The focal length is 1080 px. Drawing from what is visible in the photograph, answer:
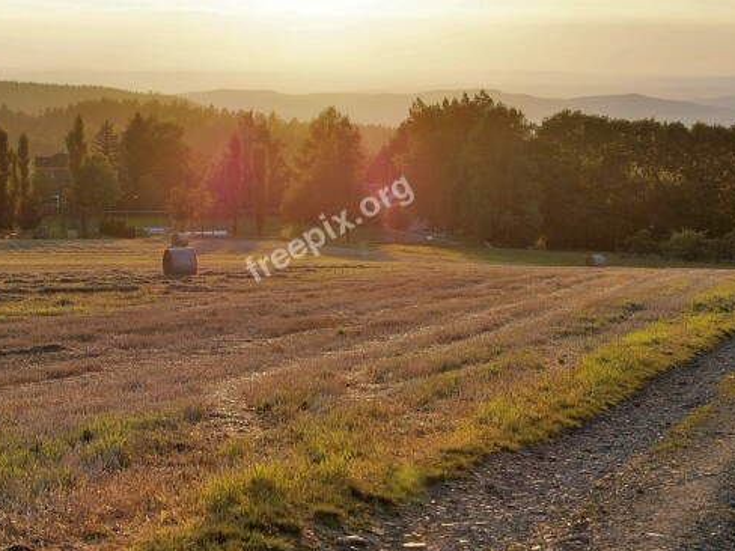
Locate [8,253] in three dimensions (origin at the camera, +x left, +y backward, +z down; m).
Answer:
(26.44, -79.79, -1.60)

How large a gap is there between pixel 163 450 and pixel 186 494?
322 centimetres

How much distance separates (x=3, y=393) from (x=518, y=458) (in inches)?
465

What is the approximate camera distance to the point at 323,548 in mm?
10823

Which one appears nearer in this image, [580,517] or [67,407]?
[580,517]

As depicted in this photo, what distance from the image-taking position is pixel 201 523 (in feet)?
35.4

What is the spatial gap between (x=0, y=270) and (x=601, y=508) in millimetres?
52155

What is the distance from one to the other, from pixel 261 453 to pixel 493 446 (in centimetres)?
330

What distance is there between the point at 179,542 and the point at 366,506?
8.70 feet

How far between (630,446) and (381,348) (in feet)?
42.9

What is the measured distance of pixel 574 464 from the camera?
49.5 feet

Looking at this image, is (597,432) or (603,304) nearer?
(597,432)

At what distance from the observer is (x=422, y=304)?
44.8m

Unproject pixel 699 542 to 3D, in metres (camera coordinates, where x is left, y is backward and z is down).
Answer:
(-3.47, -11.31, 2.79)

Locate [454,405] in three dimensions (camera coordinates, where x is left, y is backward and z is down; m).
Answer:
(-1.48, -18.52, 2.23)

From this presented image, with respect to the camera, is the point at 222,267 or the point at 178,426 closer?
the point at 178,426

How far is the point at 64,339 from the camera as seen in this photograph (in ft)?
105

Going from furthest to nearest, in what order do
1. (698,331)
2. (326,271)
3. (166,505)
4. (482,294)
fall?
(326,271), (482,294), (698,331), (166,505)

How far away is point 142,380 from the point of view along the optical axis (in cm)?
2322

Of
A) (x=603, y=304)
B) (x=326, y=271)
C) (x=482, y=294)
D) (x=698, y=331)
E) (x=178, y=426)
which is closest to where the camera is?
(x=178, y=426)

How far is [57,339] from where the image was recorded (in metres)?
31.8

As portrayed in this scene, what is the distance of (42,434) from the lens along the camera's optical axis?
53.2ft

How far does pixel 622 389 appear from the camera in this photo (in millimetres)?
21254
